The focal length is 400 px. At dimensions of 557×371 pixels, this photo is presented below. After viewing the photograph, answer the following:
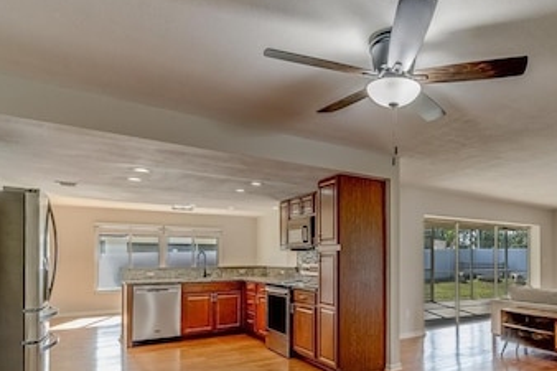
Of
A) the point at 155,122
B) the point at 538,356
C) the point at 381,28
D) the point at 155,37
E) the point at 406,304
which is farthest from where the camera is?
the point at 406,304

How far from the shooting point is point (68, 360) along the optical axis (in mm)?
5336

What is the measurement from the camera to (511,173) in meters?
4.85

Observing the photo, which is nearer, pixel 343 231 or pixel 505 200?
pixel 343 231

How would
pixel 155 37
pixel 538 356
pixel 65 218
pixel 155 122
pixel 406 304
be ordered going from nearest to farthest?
pixel 155 37 → pixel 155 122 → pixel 538 356 → pixel 406 304 → pixel 65 218

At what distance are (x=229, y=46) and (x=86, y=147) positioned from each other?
1.93 metres

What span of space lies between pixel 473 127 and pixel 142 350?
509 centimetres

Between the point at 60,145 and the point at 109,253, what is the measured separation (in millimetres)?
5847

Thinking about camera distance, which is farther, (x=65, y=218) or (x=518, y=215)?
(x=65, y=218)

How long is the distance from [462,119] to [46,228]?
3643mm

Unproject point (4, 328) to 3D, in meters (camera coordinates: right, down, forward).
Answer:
(-1.98, 1.12, 3.47)

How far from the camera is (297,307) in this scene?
491 cm

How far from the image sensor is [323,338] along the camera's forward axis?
4.28 meters

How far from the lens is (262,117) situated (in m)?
3.48

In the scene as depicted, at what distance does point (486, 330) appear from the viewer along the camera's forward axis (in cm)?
570

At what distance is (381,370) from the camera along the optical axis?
4.08 metres

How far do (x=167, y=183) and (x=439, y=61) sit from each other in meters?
3.93

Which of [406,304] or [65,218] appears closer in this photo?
[406,304]

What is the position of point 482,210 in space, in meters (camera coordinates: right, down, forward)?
(3.89, 0.45, 6.90)

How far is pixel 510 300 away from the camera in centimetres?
456

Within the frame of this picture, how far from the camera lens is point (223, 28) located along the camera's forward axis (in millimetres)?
2228

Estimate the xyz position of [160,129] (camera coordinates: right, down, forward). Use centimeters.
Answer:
(-82, -39, 343)

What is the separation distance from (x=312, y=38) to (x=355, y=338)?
308 centimetres
